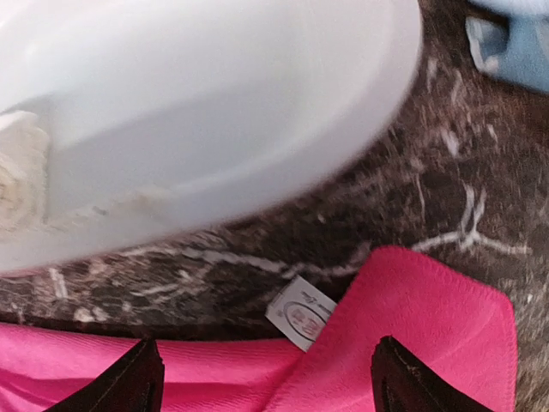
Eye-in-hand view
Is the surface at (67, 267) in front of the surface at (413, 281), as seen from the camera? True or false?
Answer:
false
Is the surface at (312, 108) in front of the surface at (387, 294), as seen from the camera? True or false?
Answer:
false
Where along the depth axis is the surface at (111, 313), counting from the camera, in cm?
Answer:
around 13.8 cm
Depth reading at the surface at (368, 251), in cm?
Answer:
around 12.8 cm
